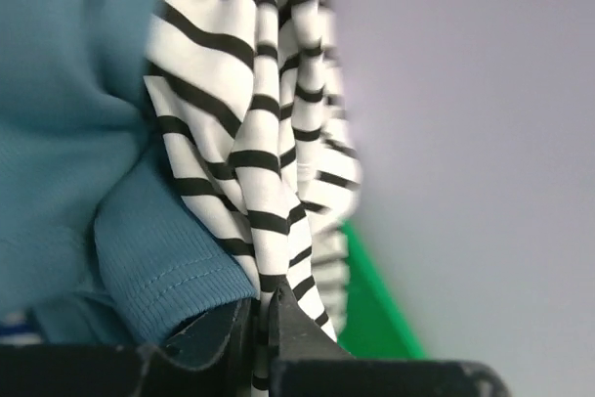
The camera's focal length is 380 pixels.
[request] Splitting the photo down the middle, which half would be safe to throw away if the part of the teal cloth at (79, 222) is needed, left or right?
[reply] right
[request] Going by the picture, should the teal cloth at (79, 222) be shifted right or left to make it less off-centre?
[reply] right
